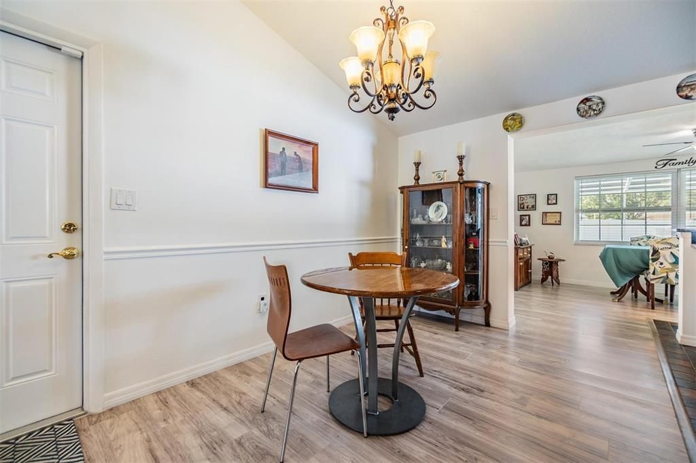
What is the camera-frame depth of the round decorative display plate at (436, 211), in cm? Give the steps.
Opposite edges: (438, 201), (438, 222)
Physical size across the view ≈ 24.4 cm
Apparent size = 222 − 201 = 21 px
Focal length ≈ 300 px
Depth = focal length × physical size ÷ apparent size = 300 × 24.4 ÷ 21 = 348.6 cm
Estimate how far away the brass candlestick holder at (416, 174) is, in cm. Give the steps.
Opposite edges: (417, 161), (417, 184)
Physical size across the view ≈ 27.4 cm
Apparent size = 184 − 161 = 23 px
Depth = focal length × physical size ÷ apparent size = 300 × 27.4 ÷ 23 = 357.4 cm
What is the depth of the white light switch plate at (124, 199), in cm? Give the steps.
Opposite edges: (110, 199), (136, 199)
Physical size across the view ≈ 15.3 cm
Apparent size = 136 − 110 = 26 px
Depth = focal length × physical size ÷ apparent size = 300 × 15.3 ÷ 26 = 176.5 cm
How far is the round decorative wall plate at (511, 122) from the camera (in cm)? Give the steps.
Opposite edges: (502, 122), (524, 122)
Physical size across the view ≈ 22.6 cm
Apparent size = 524 − 502 = 22 px
Depth = focal length × physical size ÷ apparent size = 300 × 22.6 ÷ 22 = 308.2 cm
